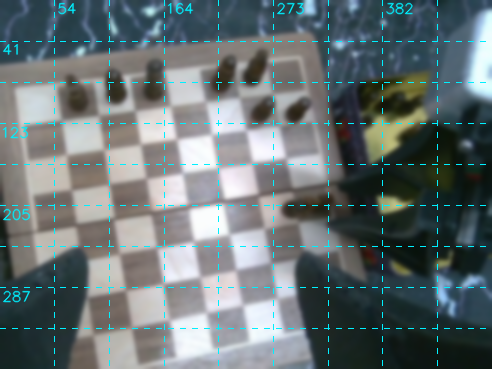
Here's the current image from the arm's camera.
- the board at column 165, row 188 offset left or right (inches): 1 to the left
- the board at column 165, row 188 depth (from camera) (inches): 12
